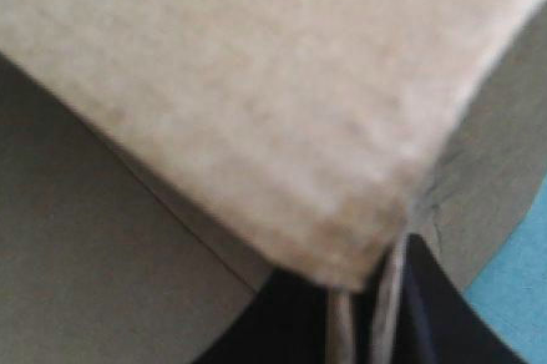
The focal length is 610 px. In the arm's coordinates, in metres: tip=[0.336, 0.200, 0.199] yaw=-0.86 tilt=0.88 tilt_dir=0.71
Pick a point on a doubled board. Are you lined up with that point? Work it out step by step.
Doubled board: at (267, 33)
Spot straight below the gripper: (349, 362)
Gap right in the image ≈ -0.016 m
Gap up in the image ≈ 0.029 m
Image right, in the arm's axes = (cos(yaw), sin(yaw)) = (cos(-0.86), sin(-0.86)) = (0.652, -0.758)
Image up, in the arm's axes = (-sin(yaw), cos(yaw)) = (0.758, 0.652)
Move = gap right × image right + gap up × image up = -0.016 × (0.652, -0.758) + 0.029 × (0.758, 0.652) = (0.012, 0.031) m
Goal = tip + move = (0.336, 0.200) + (0.012, 0.031) = (0.348, 0.231) m
Distance to move = √(0.012² + 0.031²) = 0.033 m
Lined up (within 0.02 m)? 0.033 ≥ 0.02, so no
